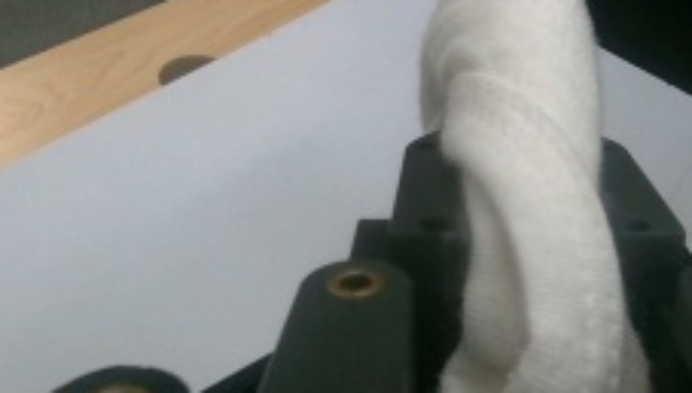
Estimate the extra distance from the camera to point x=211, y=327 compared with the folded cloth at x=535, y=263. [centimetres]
25.5 centimeters
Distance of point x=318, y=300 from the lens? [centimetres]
7.8 centimeters
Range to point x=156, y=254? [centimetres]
36.0 centimeters
